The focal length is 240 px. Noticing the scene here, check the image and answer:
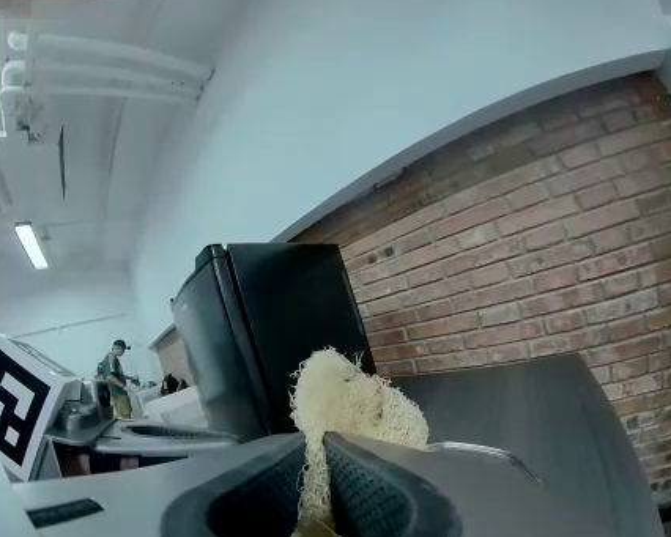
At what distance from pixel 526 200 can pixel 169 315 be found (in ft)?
9.21

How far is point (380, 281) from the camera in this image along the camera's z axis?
2.825 ft

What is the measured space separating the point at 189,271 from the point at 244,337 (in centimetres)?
153.4

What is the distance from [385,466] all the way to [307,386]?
0.05m

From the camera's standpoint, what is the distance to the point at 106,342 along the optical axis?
2.72m

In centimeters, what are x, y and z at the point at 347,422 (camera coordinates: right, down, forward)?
(0.6, 7.1, 9.5)

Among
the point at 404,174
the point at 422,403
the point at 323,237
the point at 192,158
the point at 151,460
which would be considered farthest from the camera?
the point at 192,158

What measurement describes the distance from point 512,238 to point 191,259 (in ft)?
6.01

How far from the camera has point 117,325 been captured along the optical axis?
115.64 inches

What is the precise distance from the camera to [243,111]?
1120mm

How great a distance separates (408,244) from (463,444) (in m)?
0.61

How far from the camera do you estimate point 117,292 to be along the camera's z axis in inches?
122.25

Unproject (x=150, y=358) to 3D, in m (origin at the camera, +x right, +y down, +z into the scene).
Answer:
(-3.116, 1.398, 3.116)

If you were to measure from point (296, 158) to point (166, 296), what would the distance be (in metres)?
2.07

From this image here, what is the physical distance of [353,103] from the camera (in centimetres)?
73.8

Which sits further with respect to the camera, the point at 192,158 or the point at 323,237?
the point at 192,158

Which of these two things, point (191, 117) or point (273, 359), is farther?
point (191, 117)

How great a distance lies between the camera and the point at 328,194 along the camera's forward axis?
0.81 meters

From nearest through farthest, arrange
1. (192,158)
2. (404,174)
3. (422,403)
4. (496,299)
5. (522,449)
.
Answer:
(522,449) → (422,403) → (496,299) → (404,174) → (192,158)

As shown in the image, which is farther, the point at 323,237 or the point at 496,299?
the point at 323,237

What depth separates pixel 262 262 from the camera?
0.48 meters

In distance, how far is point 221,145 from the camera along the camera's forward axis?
125.5cm

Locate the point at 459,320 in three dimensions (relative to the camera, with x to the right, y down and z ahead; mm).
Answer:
(392, 153, 693)
